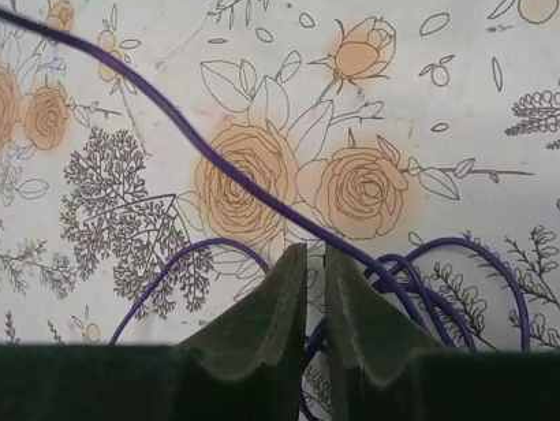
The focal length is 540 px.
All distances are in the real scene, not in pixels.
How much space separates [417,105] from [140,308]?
12.2cm

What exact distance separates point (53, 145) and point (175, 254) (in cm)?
8.0

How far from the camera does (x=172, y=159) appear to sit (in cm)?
18.9

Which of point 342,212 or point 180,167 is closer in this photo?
point 342,212

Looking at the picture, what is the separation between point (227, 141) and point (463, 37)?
8.0 centimetres

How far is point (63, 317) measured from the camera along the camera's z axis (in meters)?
0.223

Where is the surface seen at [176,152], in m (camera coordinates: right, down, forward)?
(-0.035, -0.020, 0.187)

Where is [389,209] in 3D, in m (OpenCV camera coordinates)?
(0.030, 0.000, 0.144)

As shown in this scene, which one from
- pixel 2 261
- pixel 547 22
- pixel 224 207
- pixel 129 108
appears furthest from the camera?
pixel 2 261

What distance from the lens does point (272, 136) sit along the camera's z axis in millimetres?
165

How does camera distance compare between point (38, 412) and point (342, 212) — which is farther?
point (342, 212)

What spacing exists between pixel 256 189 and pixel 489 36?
0.265 ft

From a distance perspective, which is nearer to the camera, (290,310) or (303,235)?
(290,310)

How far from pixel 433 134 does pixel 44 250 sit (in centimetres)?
16.9

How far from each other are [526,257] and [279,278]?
0.060 meters

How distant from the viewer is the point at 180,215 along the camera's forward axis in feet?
0.612

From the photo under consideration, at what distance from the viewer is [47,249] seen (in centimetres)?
22.8

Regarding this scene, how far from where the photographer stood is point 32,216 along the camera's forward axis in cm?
23.4

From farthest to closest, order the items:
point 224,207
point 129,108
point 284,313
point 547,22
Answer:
point 129,108 → point 224,207 → point 547,22 → point 284,313

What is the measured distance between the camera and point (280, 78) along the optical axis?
0.163m

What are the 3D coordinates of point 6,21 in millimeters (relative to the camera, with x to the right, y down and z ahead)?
(-122, -84, 244)

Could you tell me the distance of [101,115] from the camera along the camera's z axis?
0.209 m

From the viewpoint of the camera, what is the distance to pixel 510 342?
127 mm
